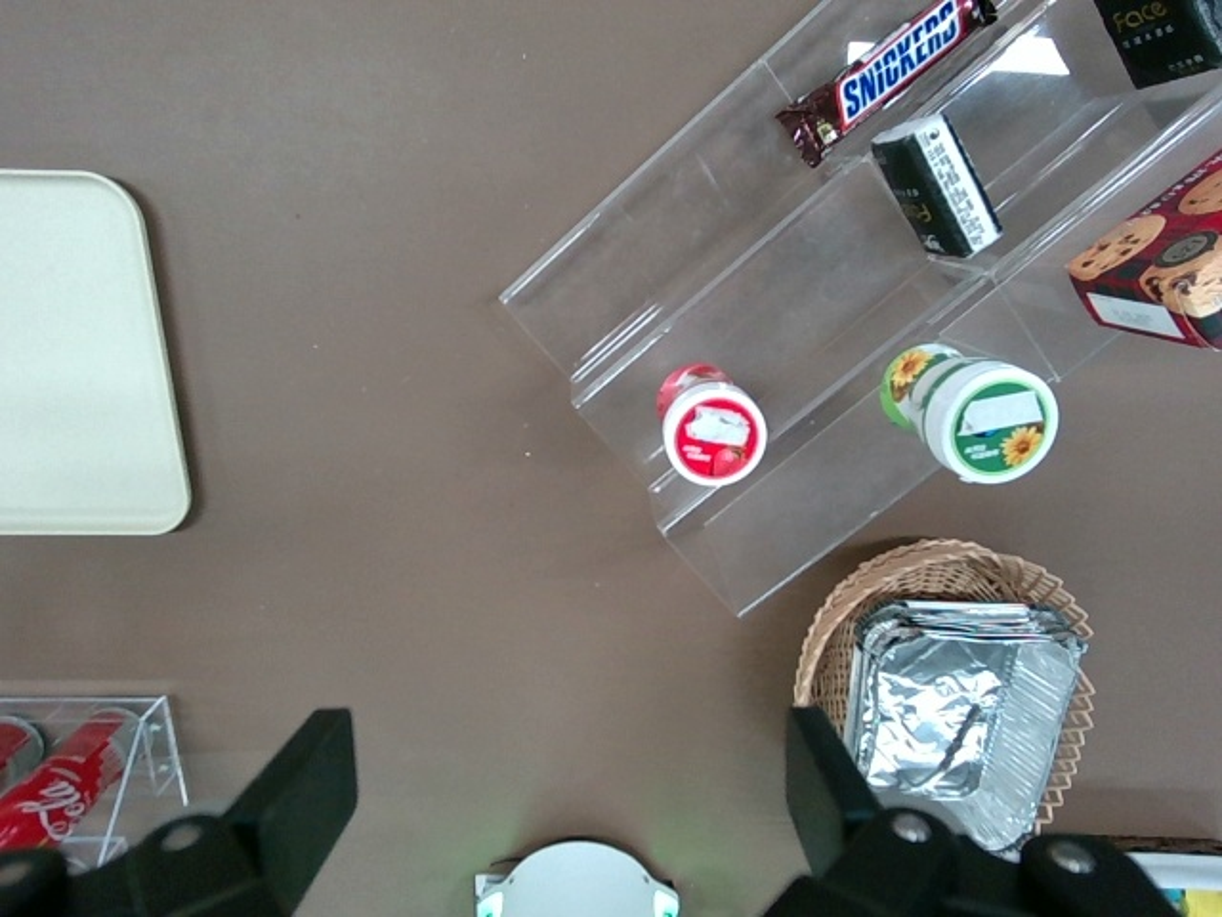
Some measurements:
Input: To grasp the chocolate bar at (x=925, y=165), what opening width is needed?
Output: 43 millimetres.
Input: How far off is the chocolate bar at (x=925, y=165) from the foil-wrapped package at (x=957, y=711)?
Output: 405 millimetres.
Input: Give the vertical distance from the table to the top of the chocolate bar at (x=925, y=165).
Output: 143 millimetres.
